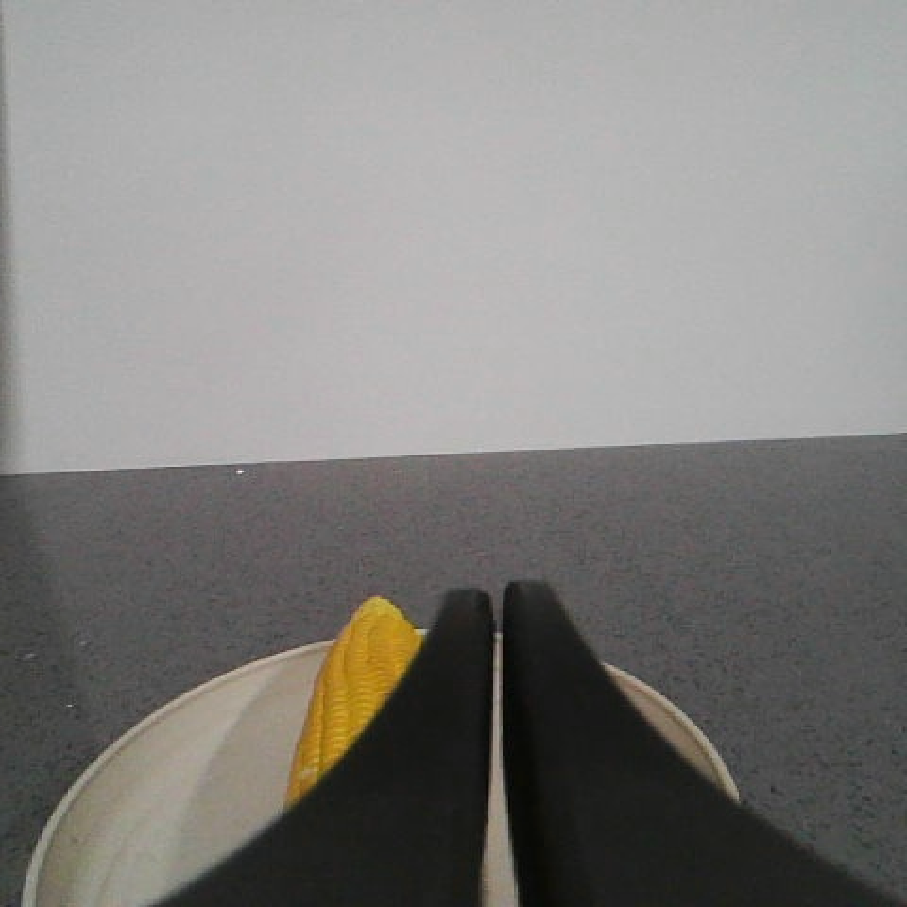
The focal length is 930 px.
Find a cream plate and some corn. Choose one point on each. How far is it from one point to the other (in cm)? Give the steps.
Cream plate: at (136, 783), depth ≈ 30.0 cm
Corn: at (350, 690), depth ≈ 29.0 cm
Offset across the image ≈ 7.6 cm
Depth offset = 30.0 - 29.0 = 1.0 cm
Distance = sqrt(offset across the image^2 + depth offset^2) = sqrt(7.6^2 + 1.0^2) = 7.7 cm
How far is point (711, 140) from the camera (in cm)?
63.7
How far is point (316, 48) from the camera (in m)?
0.606
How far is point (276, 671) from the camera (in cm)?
35.1
